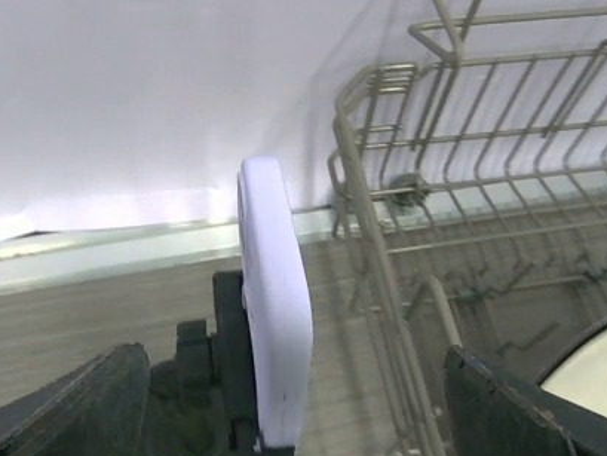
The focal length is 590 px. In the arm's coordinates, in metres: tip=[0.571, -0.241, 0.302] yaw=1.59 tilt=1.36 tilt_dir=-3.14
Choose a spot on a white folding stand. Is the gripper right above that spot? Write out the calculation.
White folding stand: at (272, 266)
Going straight down, the gripper lands at: (292, 375)
Gap right in the image ≈ -0.007 m
Gap up in the image ≈ 0.024 m
Image right, in the arm's axes = (cos(yaw), sin(yaw)) = (cos(1.59), sin(1.59)) = (-0.019, 1.000)
Image up, in the arm's axes = (-sin(yaw), cos(yaw)) = (-1.000, -0.019)
Move = gap right × image right + gap up × image up = -0.007 × (-0.019, 1.000) + 0.024 × (-1.000, -0.019) = (-0.024, -0.007) m
Target = tip + move = (0.571, -0.241) + (-0.024, -0.007) = (0.547, -0.248) m
Length of the move = √((-0.024)² + (-0.007)²) = 0.025 m
Lined up (within 0.02 m)? 0.025 ≥ 0.02, so no
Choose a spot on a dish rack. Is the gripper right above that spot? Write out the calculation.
Dish rack: at (530, 184)
Going straight down, the gripper lands at: (292, 375)
Gap right in the image ≈ 0.223 m
Gap up in the image ≈ 0.262 m
Image right, in the arm's axes = (cos(yaw), sin(yaw)) = (cos(1.59), sin(1.59)) = (-0.019, 1.000)
Image up, in the arm's axes = (-sin(yaw), cos(yaw)) = (-1.000, -0.019)
Move = gap right × image right + gap up × image up = 0.223 × (-0.019, 1.000) + 0.262 × (-1.000, -0.019) = (-0.266, 0.218) m
Target = tip + move = (0.571, -0.241) + (-0.266, 0.218) = (0.305, -0.023) m
Length of the move = √((-0.266)² + 0.218²) = 0.344 m
Lined up (within 0.02 m)? 0.344 ≥ 0.02, so no
